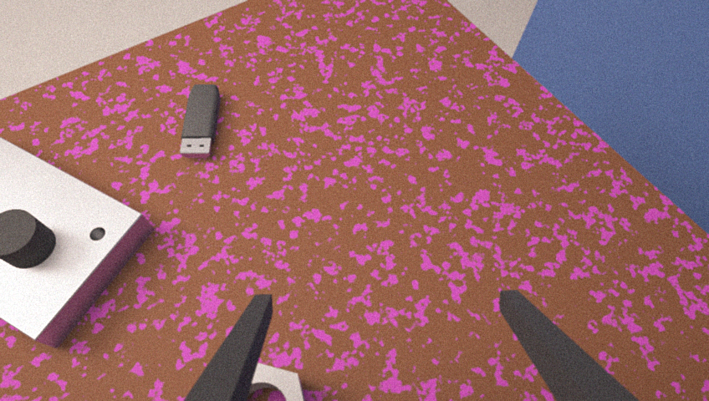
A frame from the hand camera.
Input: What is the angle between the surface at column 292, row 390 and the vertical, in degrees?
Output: 90
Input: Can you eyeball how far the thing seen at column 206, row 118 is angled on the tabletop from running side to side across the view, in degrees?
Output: 88
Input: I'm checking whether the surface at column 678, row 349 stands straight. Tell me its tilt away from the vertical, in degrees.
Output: 90
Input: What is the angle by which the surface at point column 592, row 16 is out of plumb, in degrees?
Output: 0
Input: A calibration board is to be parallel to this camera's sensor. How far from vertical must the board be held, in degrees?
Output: 62
